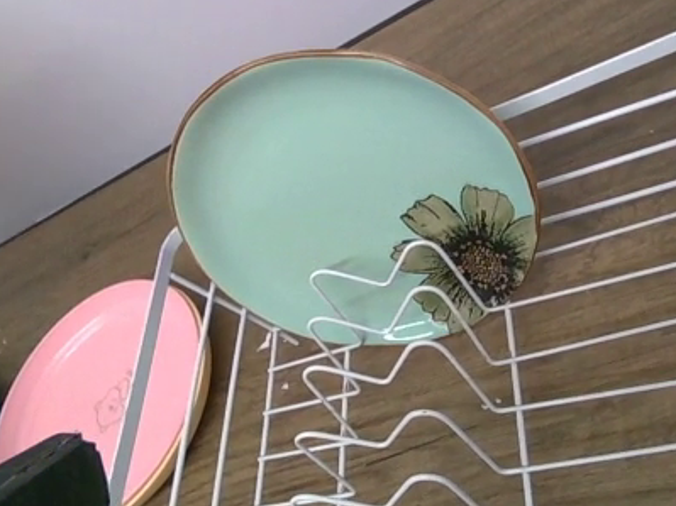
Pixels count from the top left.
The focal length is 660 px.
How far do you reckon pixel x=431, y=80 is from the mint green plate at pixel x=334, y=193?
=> 9.1 cm
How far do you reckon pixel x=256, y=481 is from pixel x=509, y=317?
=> 19.7 cm
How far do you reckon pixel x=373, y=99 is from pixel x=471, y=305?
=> 13.6 cm
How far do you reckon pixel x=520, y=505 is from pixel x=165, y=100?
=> 55.9 cm
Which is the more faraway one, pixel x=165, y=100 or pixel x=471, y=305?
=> pixel x=165, y=100
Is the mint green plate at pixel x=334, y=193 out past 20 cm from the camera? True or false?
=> true
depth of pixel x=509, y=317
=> 39.0 cm
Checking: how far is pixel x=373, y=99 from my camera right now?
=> 31.4 cm
